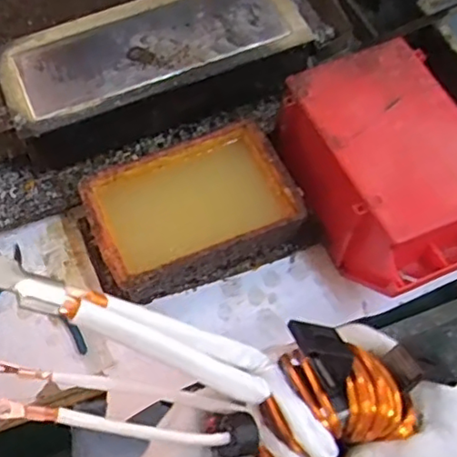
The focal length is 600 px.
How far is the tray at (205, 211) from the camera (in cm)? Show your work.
Edge pixels: (91, 250), (287, 170)
Actual size ≈ 22.1 cm
Apparent size = √((287 - 91)² + (250 - 170)²) = 212 px
Depth = focal length · actual size / apparent size = 600 · 22.1 / 212 = 62.5 cm
